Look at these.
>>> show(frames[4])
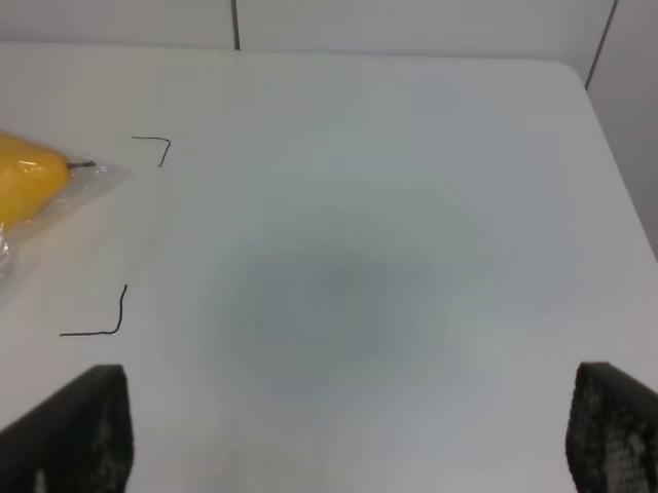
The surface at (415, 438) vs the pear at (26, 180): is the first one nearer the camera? yes
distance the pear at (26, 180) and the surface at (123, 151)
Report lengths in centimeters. 10.0
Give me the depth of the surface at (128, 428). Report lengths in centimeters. 12.2
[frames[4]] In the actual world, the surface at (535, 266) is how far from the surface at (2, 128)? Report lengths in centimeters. 47.9
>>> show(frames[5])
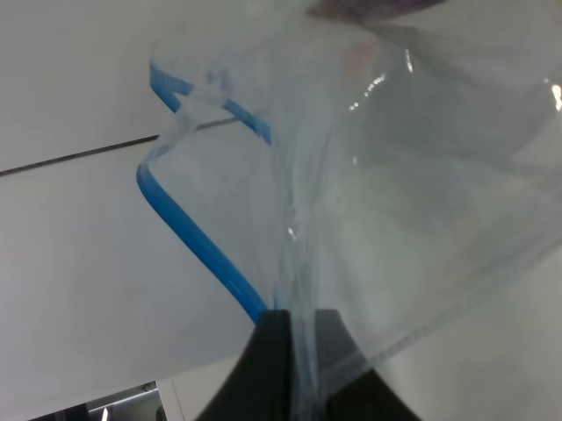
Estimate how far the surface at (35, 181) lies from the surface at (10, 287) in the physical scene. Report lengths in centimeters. 8.6
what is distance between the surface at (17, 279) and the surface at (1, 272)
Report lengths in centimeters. 1.4
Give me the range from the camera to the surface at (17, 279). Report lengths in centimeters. 42.8
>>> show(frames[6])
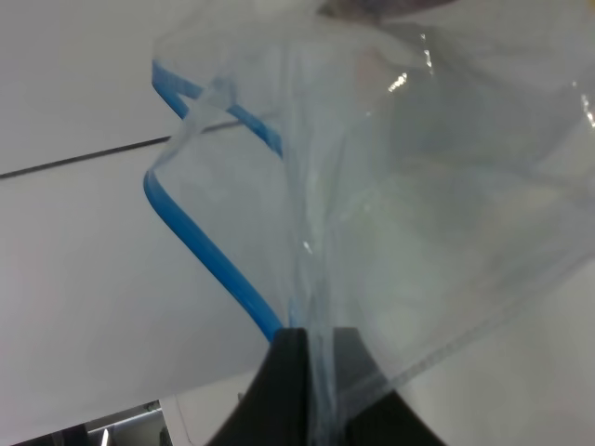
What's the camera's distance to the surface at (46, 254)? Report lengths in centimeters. 43.1
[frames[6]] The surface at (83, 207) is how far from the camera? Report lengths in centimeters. 42.9
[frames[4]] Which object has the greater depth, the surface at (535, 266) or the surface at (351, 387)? surface at (535, 266)
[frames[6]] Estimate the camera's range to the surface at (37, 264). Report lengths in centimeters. 43.0
